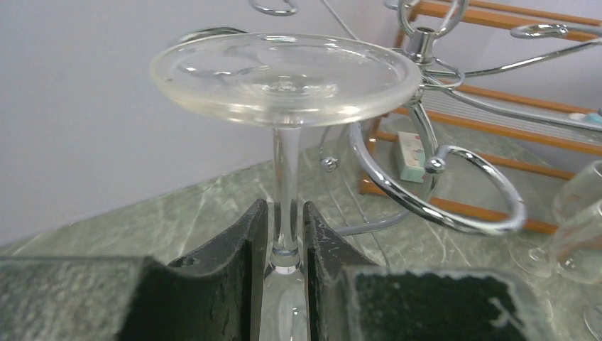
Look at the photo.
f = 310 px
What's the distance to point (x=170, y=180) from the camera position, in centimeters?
Its depth is about 50.0 centimeters.

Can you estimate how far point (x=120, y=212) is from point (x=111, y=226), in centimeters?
approx 2.7 centimeters

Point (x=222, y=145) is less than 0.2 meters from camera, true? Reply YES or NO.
NO

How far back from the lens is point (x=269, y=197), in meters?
Around 0.520 meters.

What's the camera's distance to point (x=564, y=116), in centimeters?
Somewhere near 50.6 centimeters.

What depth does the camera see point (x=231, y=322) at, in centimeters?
Looks like 7.5 centimeters.

